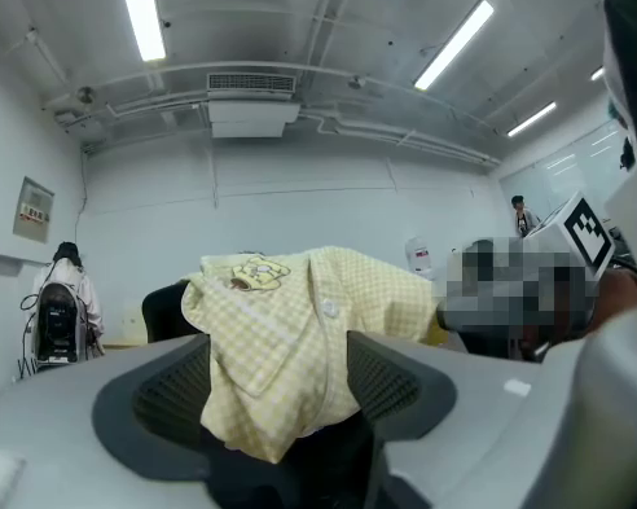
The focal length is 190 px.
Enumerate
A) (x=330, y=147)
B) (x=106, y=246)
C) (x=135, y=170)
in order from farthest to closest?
(x=330, y=147), (x=135, y=170), (x=106, y=246)

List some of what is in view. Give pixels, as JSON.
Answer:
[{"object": "hem", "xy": [282, 361]}]

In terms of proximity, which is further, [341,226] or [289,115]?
[341,226]

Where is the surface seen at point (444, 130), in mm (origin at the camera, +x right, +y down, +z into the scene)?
(2677, -2428, 3303)

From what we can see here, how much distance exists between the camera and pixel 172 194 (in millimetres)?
1808

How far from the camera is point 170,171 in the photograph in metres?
1.812

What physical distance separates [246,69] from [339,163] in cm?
171.7

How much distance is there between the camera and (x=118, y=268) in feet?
4.841

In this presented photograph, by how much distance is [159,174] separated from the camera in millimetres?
1758

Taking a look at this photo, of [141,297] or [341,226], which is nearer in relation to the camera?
[141,297]

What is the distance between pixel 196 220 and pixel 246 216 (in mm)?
585

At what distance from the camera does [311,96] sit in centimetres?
201.6

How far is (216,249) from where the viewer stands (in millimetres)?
1937

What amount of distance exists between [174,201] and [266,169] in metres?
1.201

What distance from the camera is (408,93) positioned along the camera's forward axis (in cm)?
256.5

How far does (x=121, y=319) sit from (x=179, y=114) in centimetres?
262.0

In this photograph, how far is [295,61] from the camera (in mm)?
1603

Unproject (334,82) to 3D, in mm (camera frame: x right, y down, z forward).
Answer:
(313, -2298, 2100)
